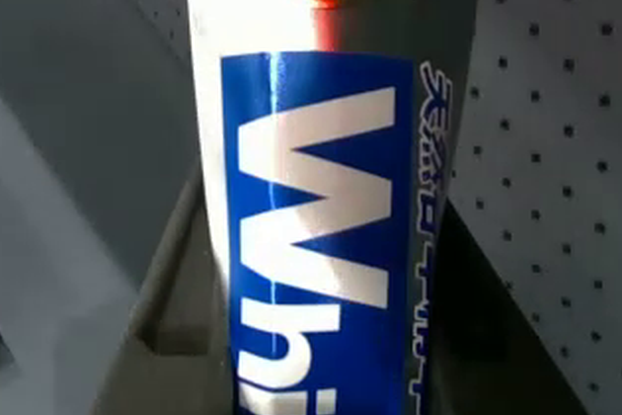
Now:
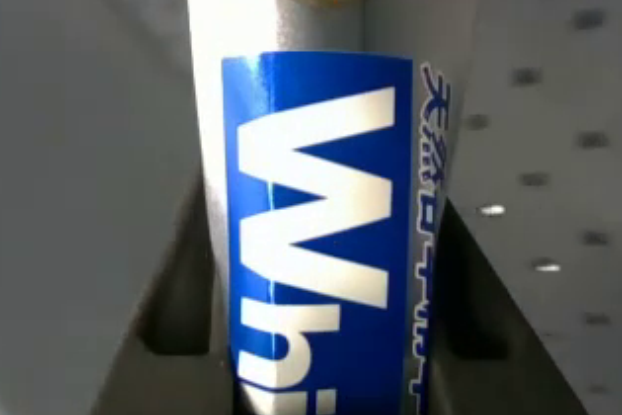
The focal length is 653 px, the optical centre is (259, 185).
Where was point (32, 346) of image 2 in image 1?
[135, 244]
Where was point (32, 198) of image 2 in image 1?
[137, 170]
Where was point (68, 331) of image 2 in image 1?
[154, 240]
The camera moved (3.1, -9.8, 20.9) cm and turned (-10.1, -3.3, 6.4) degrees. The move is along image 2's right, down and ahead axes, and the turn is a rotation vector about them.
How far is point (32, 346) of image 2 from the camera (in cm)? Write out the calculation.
Same point in image 1: (135, 244)
Lens distortion: small
Corrected for the turn = (135, 244) rotated by (10.1, 3.3, -6.4) degrees = (175, 140)
Disparity in y = 140 - 346 = -206 px
Pixels from centre = 140 - 185 = -45 px
Depth = (focal length * move down - pixels from centre * move ahead) / disparity = (653 * (-9.8) - (-45) * 20.9) / (-206) = (-6399.4 - (-940.5)) / (-206) = -5458.9 / (-206) = 26.5 cm
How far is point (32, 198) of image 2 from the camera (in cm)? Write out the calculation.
Same point in image 1: (137, 170)
Lens distortion: small
Corrected for the turn = (137, 170) rotated by (10.1, 3.3, -6.4) degrees = (166, 66)
Disparity in x = 166 - 32 = 134 px
Pixels from centre = 166 - 259 = -93 px
Depth = (focal length * move right - pixels from centre * move ahead) / disparity = (653 * 3.1 - (-93) * 20.9) / 134 = (2024.3 - (-1943.7)) / 134 = 3968 / 134 = 29.6 cm
